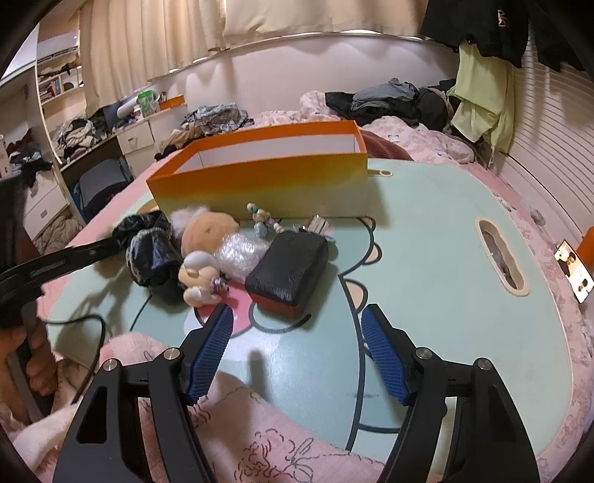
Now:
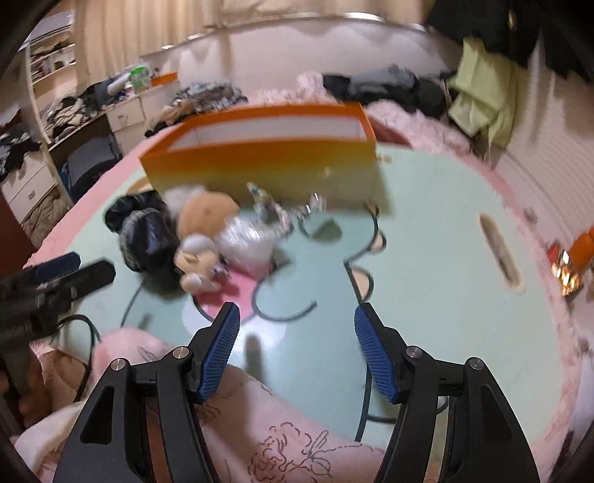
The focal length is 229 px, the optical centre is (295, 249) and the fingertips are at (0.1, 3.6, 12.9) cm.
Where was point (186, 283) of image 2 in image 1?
[187, 295]
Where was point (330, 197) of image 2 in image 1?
[327, 213]
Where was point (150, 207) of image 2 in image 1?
[156, 226]
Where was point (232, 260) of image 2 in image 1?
[231, 274]
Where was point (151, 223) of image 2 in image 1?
[155, 240]
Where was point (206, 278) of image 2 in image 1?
[206, 291]
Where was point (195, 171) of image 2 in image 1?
[199, 192]
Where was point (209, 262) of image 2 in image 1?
[209, 276]
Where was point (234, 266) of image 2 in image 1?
[234, 281]
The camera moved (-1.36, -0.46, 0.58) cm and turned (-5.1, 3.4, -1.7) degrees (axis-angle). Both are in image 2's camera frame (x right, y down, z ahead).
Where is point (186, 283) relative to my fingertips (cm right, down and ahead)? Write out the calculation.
In image 1: (187, 295)
Lens distortion: small
Without the rotation = (187, 295) rotated by (5.1, -3.4, 1.7) degrees = (170, 272)
Shift in x = 170 − 186 = -16 px
Pixels from centre = 170 − 295 = -125 px
Depth = (focal length × move right − pixels from centre × move ahead) / shift = (229 × (-1.36) − (-125) × 0.58) / (-16) = (-311.44 − (-72.5)) / (-16) = -238.94 / (-16) = 14.9 cm
Right of the camera ≈ -7.8 cm
Down from the camera ≈ 2.4 cm
From the fingertips = (right, down, depth) − fingertips = (-7.8, 2.4, 14.9) − (0.1, 3.6, 12.9) = (-7.9, -1.2, 2.0) cm
Between the fingers? no
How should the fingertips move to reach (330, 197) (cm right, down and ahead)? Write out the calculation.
In image 1: (327, 213)
Lens distortion: small
Without the rotation = (327, 213) rotated by (5.1, -3.4, 1.7) degrees = (315, 193)
Shift in x = 315 − 330 = -15 px
Pixels from centre = 315 − 295 = 20 px
Depth = (focal length × move right − pixels from centre × move ahead) / shift = (229 × (-1.36) − 20 × 0.58) / (-15) = (-311.44 − 11.6) / (-15) = -323.04 / (-15) = 21.5 cm
Right of the camera ≈ 3.4 cm
Down from the camera ≈ -5.0 cm
From the fingertips = (right, down, depth) − fingertips = (3.4, -5.0, 21.5) − (0.1, 3.6, 12.9) = (3.3, -8.6, 8.6) cm
Between the fingers? no
